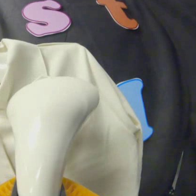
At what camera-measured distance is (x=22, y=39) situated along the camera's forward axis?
526 mm

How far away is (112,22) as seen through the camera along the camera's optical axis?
696mm

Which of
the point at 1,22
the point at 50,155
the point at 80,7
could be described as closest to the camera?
the point at 50,155

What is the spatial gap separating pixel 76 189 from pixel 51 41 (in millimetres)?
601

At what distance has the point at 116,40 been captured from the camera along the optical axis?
68.1 centimetres

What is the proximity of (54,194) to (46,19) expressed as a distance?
70.2 cm

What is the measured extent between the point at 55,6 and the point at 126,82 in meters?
0.509

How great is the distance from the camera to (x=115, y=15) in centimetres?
71.3

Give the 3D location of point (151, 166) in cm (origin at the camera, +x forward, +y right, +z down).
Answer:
(63.7, 28.0, 33.8)

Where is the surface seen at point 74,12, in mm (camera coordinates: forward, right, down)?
(632, -68, -465)

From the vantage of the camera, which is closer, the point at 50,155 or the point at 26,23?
the point at 50,155

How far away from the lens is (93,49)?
62.5cm

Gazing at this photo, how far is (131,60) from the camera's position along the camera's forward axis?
0.687 metres

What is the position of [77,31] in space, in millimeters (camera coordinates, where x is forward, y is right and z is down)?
(617, -64, -330)

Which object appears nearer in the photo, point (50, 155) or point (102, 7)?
point (50, 155)

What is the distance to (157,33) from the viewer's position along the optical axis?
0.791 meters

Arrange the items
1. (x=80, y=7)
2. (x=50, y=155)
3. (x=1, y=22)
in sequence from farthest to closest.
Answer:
1. (x=80, y=7)
2. (x=1, y=22)
3. (x=50, y=155)

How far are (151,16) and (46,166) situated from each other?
3.429 ft

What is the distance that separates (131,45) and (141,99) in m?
0.293

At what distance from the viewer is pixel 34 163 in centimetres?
9.3

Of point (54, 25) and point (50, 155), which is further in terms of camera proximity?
point (54, 25)

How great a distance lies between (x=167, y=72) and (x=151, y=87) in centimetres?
16.6

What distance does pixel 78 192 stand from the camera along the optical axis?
3.89 inches
